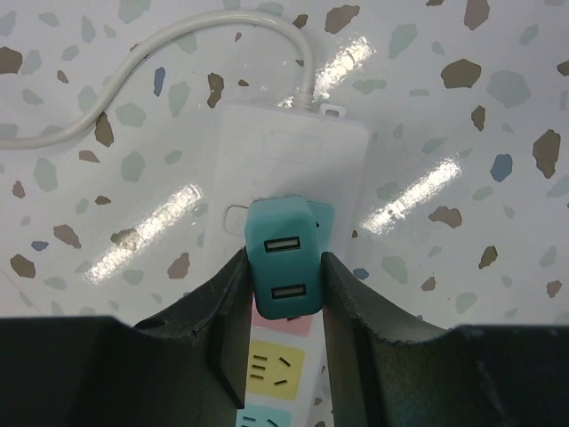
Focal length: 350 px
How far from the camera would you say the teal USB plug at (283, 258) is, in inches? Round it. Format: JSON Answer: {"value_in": 5}
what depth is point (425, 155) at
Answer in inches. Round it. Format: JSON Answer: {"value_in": 8}
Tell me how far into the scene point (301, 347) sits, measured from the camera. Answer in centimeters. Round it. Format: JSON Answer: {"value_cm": 20}
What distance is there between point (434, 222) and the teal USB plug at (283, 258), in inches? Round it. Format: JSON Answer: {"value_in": 5}
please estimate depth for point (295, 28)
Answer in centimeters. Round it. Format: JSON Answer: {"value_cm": 19}
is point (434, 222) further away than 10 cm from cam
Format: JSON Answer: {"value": true}
